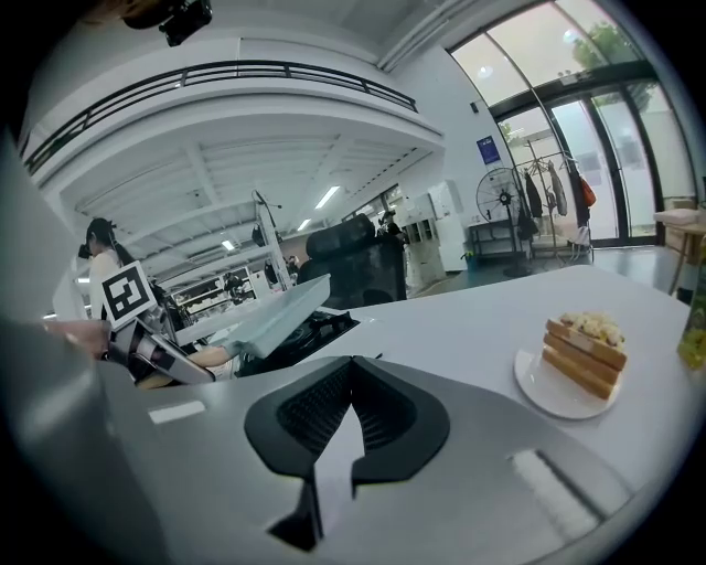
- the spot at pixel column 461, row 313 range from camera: 32.7 cm
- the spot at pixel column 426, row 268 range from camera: 338.0 cm
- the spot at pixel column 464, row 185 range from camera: 250.8 cm
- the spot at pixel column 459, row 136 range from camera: 218.7 cm
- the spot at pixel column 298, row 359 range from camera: 22.0 cm
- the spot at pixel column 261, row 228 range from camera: 163.6 cm
